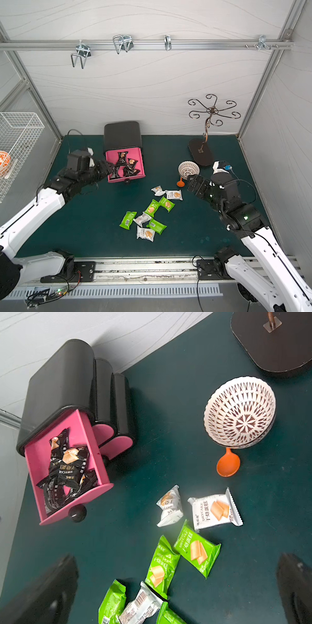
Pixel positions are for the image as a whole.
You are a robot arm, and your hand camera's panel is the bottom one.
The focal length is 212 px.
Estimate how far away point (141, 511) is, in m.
0.432
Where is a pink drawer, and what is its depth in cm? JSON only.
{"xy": [89, 437], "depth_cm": 40.4}
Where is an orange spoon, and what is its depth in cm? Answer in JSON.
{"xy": [228, 463], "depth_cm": 36.9}
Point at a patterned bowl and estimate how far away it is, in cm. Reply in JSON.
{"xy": [240, 411], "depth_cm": 37.6}
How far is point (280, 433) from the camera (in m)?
0.345
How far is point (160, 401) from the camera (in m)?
0.517
